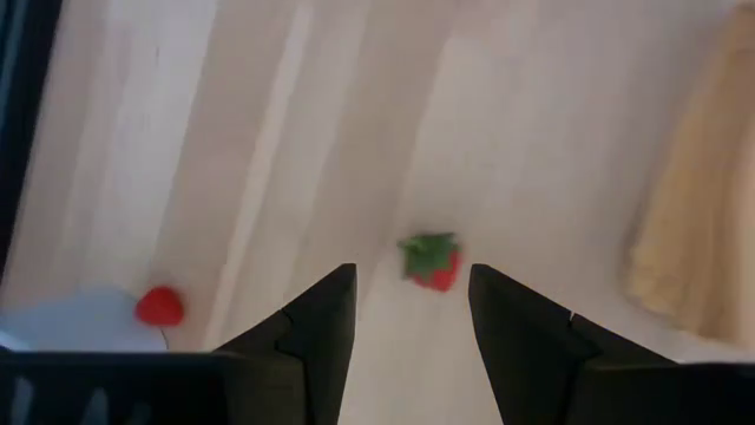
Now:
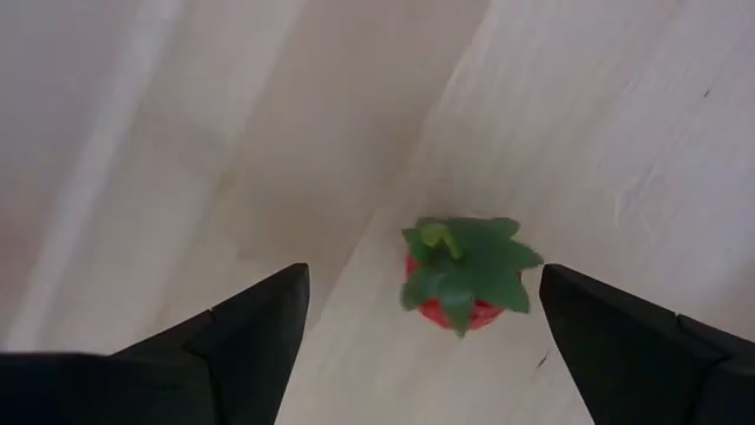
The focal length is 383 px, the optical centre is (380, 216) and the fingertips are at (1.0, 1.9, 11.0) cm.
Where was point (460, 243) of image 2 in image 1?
[426, 242]
